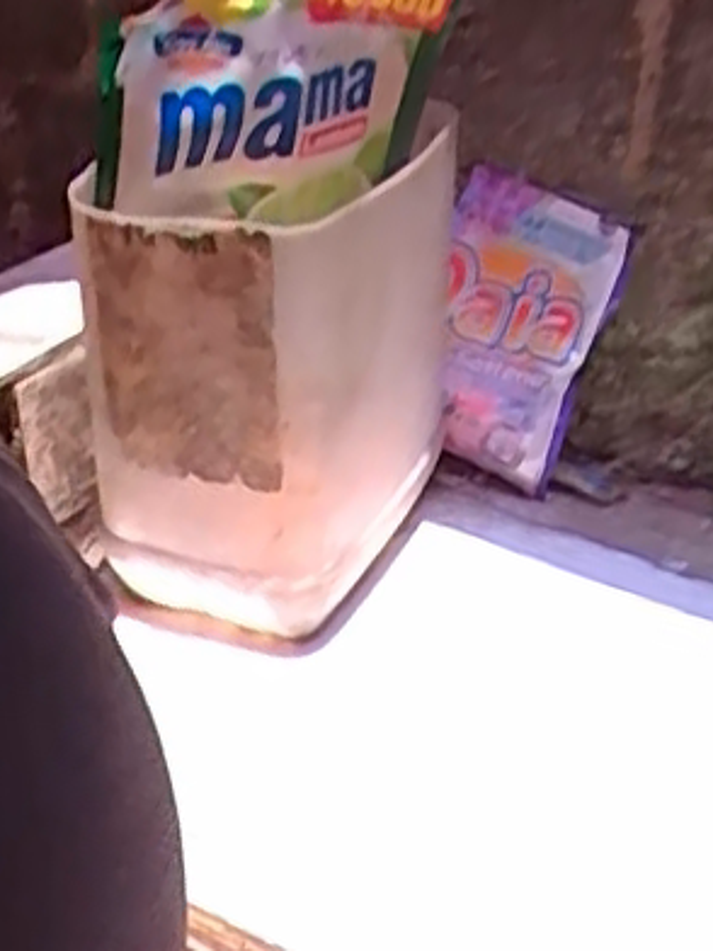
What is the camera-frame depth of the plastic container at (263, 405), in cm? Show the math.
Edges: (448, 105), (135, 593)
Real size across the view ≈ 25.7 cm
Size in pixels = √((448 − 135)² + (593 − 105)²) = 580 px
Focal length ≈ 1380 px
Depth = focal length × real size ÷ size in pixels = 1380 × 25.7 ÷ 580 = 61.1 cm
